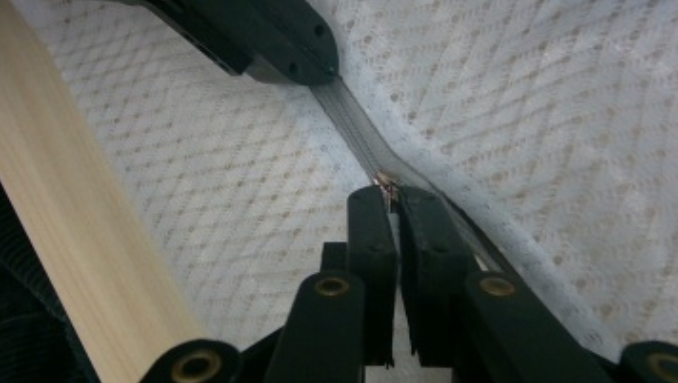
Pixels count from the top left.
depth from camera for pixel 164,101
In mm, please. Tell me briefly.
Looks like 139mm.
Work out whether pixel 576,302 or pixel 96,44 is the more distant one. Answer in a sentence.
Pixel 96,44 is further.
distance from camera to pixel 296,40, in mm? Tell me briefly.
Looks like 104mm.
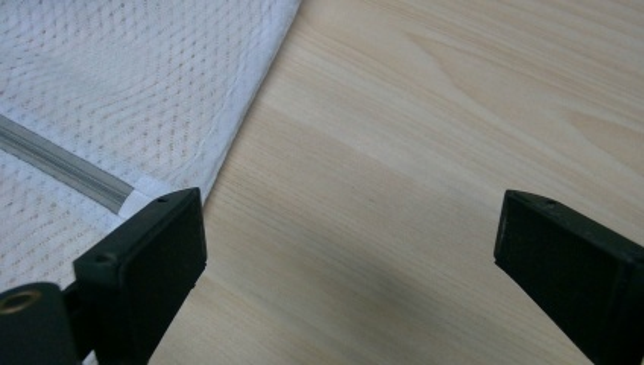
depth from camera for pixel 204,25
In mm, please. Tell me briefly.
Looks like 175mm.
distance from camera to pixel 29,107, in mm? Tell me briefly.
Looks like 166mm.
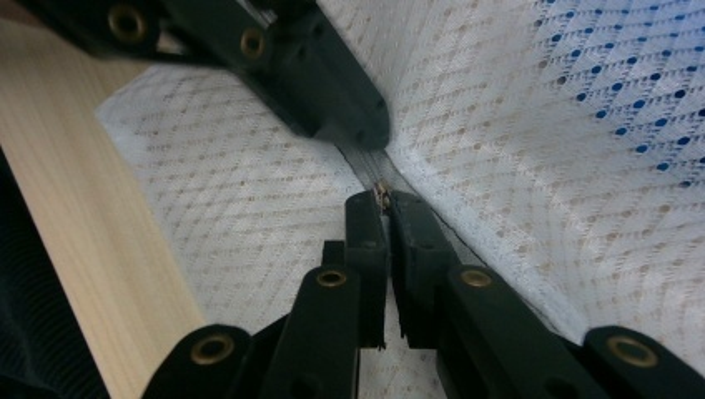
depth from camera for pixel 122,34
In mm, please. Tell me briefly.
Looks like 59mm.
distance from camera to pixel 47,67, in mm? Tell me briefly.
Looks like 151mm.
